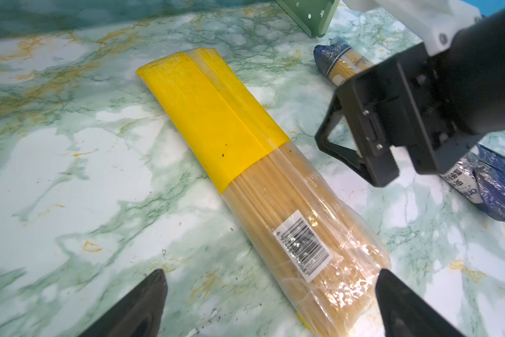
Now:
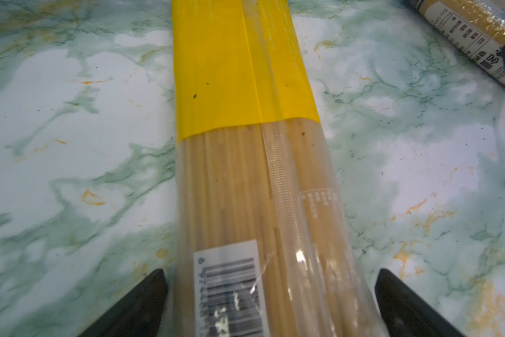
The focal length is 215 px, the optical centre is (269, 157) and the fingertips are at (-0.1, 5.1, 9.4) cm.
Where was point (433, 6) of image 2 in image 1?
[336, 76]
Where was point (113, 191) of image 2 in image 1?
[107, 239]
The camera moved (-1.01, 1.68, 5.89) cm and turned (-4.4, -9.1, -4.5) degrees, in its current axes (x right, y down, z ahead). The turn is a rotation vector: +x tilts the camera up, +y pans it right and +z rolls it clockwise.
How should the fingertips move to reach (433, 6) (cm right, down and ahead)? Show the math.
Same point in image 1: (336, 76)
Lens distortion: small
With the camera's turn undone = (336, 76) rotated by (4.4, 9.1, 4.5) degrees = (387, 58)
Disparity in y = 58 - 6 = 52 px
Pixels from centre = 58 - 157 = -99 px
Depth = (focal length * move down - pixels from centre * move ahead) / disparity = (215 * 1.68 - (-99) * 5.89) / 52 = (361.2 - (-583.11)) / 52 = 944.31 / 52 = 18.2 cm
Right of the camera ~ 13.8 cm
Down from the camera ~ -11.9 cm
From the fingertips = (right, down, depth) - fingertips = (13.8, -11.9, 18.2) - (-0.1, 5.1, 9.4) = (13.9, -17.0, 8.8) cm
If I closed now, would that point be between the fingertips? no
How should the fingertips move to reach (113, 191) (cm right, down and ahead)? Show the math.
Same point in image 1: (107, 239)
Lens distortion: small
With the camera's turn undone = (107, 239) rotated by (4.4, 9.1, 4.5) degrees = (154, 204)
Disparity in x = 154 - 113 = 41 px
Pixels from centre = 154 - 269 = -115 px
Depth = (focal length * move right - pixels from centre * move ahead) / disparity = (215 * (-1.01) - (-115) * 5.89) / 41 = (-217.15 - (-677.35)) / 41 = 460.2 / 41 = 11.2 cm
Right of the camera = (x - centre x) * depth / focal length = (113 - 269) * 11.2 / 215 = -8.1 cm
Down from the camera = (y - centre y) * depth / focal length = (191 - 157) * 11.2 / 215 = 1.8 cm
From the fingertips = (right, down, depth) - fingertips = (-8.1, 1.8, 11.2) - (-0.1, 5.1, 9.4) = (-8.0, -3.3, 1.8) cm
If I closed now, would that point be between the fingertips? no
